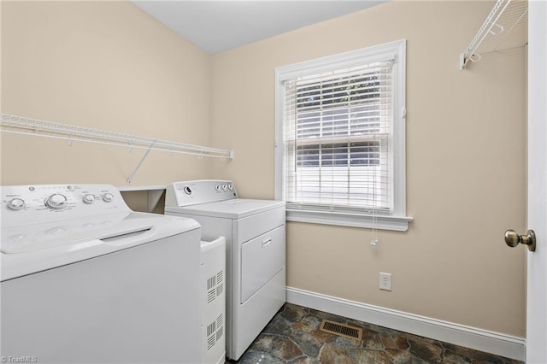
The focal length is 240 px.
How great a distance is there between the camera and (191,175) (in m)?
2.31

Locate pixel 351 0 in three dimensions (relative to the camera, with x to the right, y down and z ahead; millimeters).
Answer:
(579, -1345, 1779)

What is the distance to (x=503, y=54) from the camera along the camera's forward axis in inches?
57.9

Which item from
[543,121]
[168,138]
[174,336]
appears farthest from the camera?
[168,138]

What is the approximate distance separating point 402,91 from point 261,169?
4.24ft

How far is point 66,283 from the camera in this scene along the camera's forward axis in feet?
2.22

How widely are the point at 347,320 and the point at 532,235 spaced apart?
1.51 meters

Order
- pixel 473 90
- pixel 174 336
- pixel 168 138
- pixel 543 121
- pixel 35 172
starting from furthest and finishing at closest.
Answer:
pixel 168 138, pixel 473 90, pixel 35 172, pixel 174 336, pixel 543 121

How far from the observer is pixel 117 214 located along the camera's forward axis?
1245 millimetres

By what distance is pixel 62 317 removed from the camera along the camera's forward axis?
26.4 inches

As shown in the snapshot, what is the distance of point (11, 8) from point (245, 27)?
1468 mm

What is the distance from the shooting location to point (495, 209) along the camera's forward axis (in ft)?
4.98

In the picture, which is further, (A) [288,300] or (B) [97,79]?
(A) [288,300]

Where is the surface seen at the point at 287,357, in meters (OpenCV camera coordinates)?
(0.09, 1.11, 1.52)

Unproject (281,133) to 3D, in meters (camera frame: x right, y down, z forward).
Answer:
(0.07, -0.44, 2.18)

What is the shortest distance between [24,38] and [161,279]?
148 centimetres

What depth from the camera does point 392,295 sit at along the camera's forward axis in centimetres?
179

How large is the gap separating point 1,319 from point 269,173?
183 cm

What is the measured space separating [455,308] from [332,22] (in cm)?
232

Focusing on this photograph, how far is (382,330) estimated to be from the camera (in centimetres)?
177

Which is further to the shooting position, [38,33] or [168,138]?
[168,138]

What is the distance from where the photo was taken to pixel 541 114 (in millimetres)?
687
